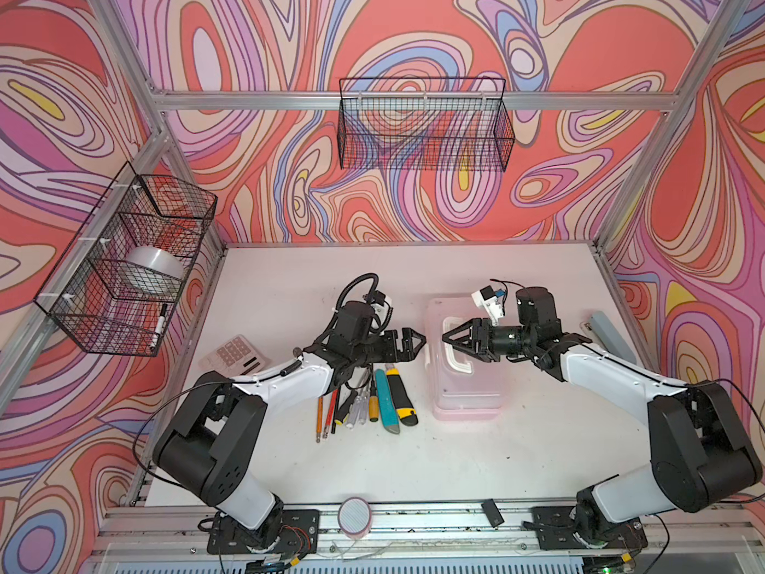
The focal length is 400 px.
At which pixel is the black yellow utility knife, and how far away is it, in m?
(404, 410), 0.889 m
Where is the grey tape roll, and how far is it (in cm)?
(151, 258), 75.5 cm
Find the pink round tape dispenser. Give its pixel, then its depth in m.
(355, 517), 0.715 m
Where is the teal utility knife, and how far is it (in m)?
(389, 415), 0.889 m
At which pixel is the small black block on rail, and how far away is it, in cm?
(495, 517), 76.1 cm
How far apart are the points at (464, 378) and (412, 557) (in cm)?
33.7
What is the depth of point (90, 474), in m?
0.738
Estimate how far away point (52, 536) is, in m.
0.648
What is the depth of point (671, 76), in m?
0.905
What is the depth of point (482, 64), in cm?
90.1
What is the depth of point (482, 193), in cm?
116.0
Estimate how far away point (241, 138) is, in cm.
101.6
